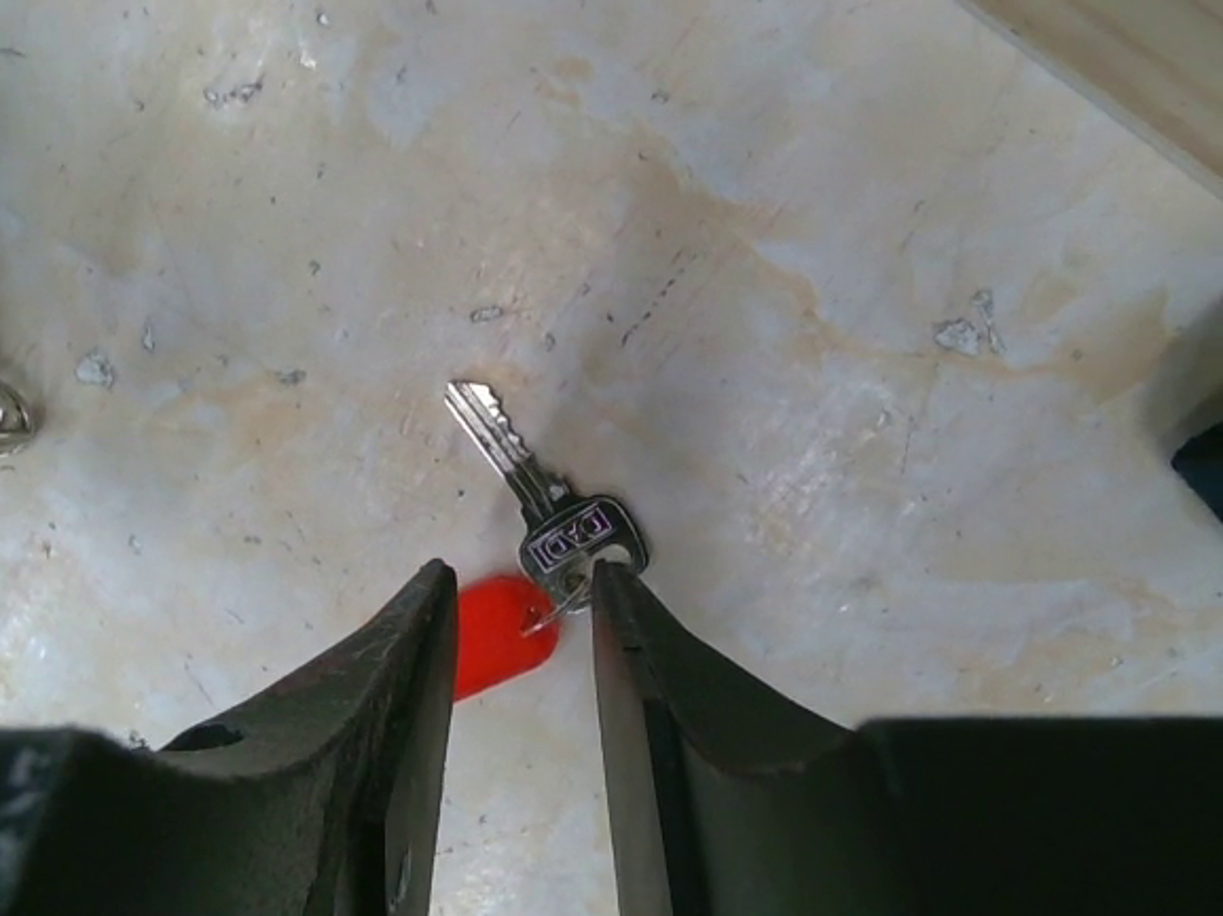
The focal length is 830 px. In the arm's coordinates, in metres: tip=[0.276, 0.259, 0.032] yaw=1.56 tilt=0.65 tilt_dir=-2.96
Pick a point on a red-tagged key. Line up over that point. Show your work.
Red-tagged key: at (534, 487)
Where the gripper would land: (542, 542)
Error right in the picture ≈ -0.002 m
Error up in the picture ≈ 0.010 m
Picture right, in the arm's axes = (cos(yaw), sin(yaw)) = (cos(1.56), sin(1.56)) = (0.011, 1.000)
Picture up, in the arm's axes = (-sin(yaw), cos(yaw)) = (-1.000, 0.011)
Move = error right * picture right + error up * picture up = -0.002 * (0.011, 1.000) + 0.010 * (-1.000, 0.011) = (-0.010, -0.002) m
Target = tip + move = (0.276, 0.259) + (-0.010, -0.002) = (0.266, 0.257) m
Length of the move = sqrt((-0.010)^2 + (-0.002)^2) = 0.010 m
Lined up before the move (within 0.02 m)? 0.010 < 0.02, so yes
